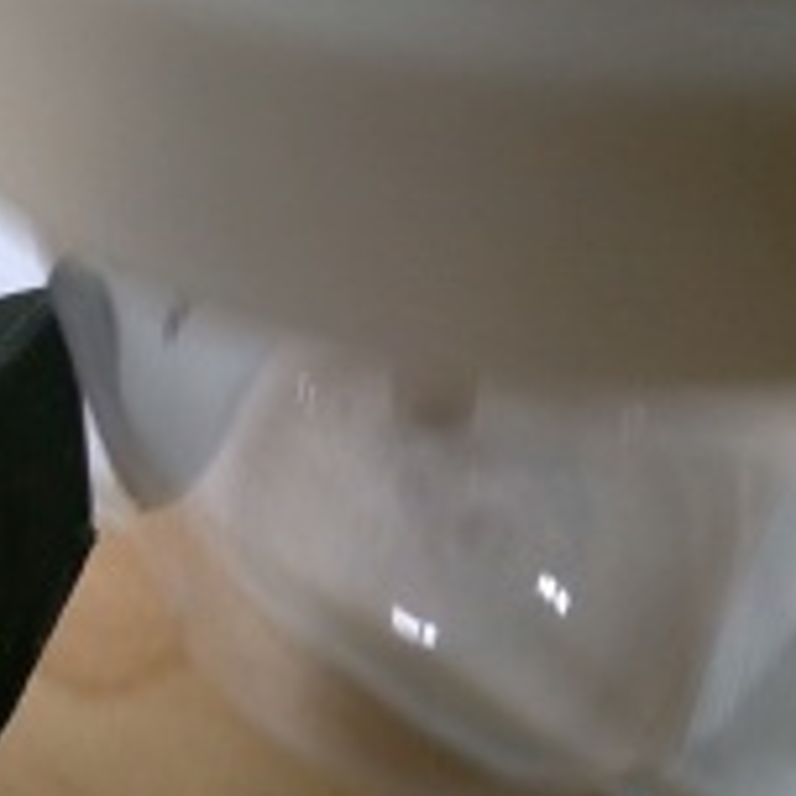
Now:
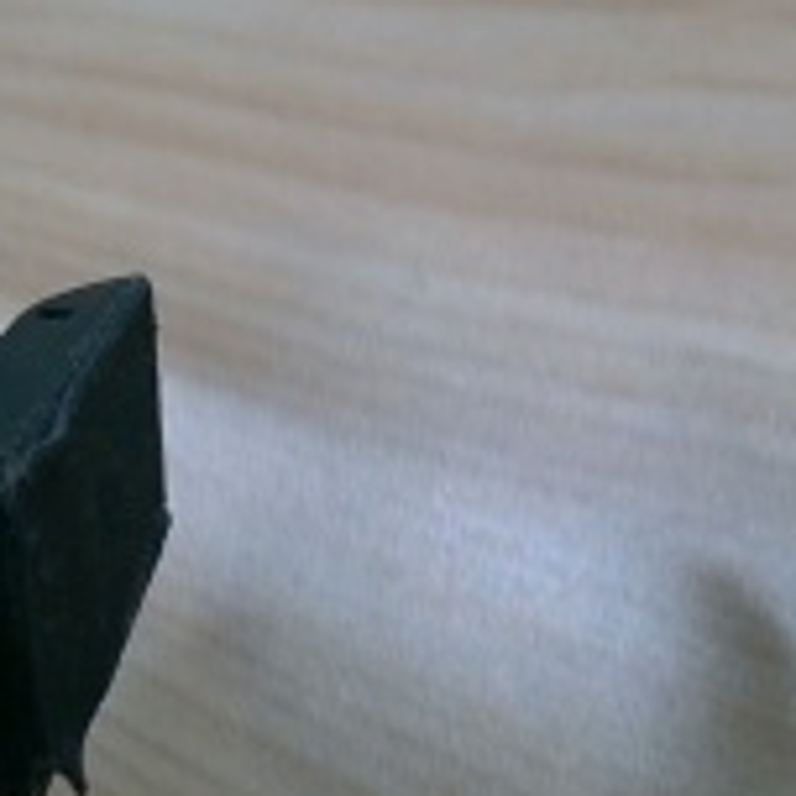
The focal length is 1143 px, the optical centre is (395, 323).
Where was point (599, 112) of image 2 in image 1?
out of view
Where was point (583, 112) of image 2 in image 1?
out of view
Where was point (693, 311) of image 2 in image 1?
out of view
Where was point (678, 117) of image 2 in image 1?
out of view
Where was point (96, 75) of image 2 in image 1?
out of view
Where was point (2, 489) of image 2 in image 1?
on the gripper
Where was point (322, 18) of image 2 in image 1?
out of view
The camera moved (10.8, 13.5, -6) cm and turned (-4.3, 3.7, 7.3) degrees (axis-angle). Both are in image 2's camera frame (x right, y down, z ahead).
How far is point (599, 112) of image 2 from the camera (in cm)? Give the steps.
Same point in image 1: out of view, so can't triangulate
Estimated depth: about 15.4 cm
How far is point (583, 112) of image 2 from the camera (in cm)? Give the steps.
Same point in image 1: out of view, so can't triangulate
Estimated depth: about 15.4 cm
